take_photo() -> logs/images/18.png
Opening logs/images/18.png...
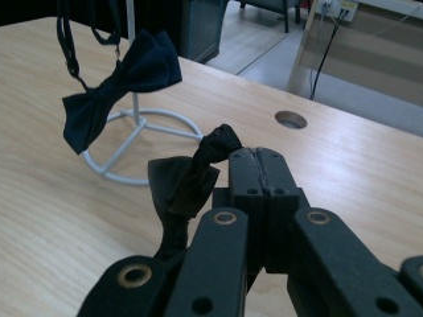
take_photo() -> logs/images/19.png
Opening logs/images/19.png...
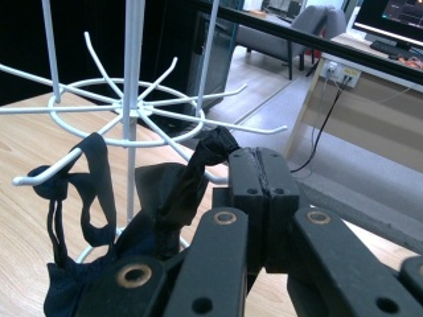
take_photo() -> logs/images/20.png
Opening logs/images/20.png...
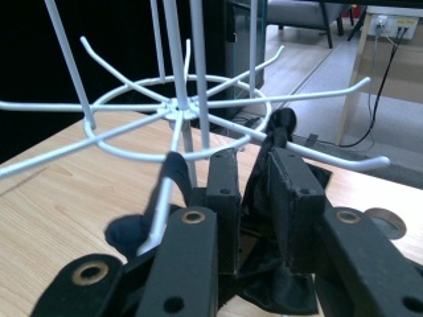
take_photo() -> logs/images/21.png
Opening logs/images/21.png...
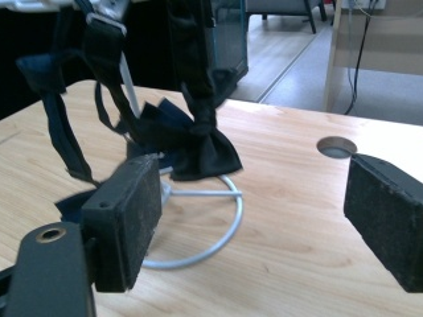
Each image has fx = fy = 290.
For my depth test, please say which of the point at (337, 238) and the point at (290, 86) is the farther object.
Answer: point at (290, 86)
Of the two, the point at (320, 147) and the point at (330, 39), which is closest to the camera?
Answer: point at (320, 147)
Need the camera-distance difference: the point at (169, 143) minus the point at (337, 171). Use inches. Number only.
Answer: -4.8
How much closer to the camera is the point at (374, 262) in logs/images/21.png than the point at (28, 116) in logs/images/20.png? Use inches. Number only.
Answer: 34.7
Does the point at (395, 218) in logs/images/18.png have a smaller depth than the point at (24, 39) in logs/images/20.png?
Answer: Yes.
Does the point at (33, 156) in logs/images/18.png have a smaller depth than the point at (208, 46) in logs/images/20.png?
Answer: Yes.
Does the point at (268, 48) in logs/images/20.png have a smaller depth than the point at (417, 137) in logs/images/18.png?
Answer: No.
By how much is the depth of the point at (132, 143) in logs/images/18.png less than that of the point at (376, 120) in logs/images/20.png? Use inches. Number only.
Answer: 54.9
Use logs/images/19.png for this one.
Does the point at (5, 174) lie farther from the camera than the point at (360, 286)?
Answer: Yes.
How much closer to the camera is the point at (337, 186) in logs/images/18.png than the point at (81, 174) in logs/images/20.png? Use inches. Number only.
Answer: 4.8
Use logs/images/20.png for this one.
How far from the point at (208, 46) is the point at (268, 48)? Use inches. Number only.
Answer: 66.9
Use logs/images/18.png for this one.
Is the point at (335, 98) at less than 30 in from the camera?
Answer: No.
